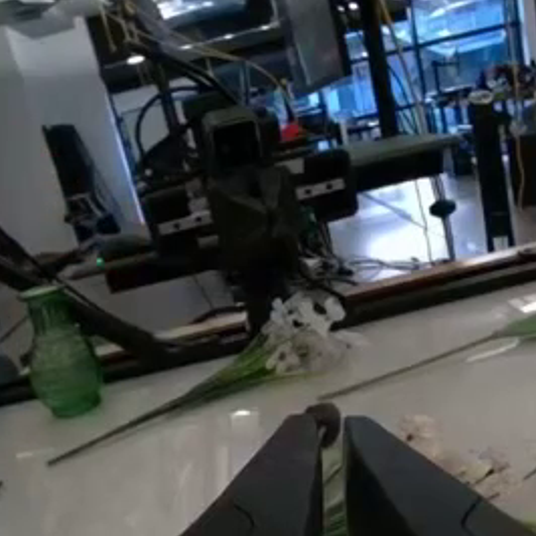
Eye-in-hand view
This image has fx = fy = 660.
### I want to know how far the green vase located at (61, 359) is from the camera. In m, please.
about 0.659 m

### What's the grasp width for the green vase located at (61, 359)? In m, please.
about 0.059 m

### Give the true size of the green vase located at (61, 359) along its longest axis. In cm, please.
about 13.7 cm

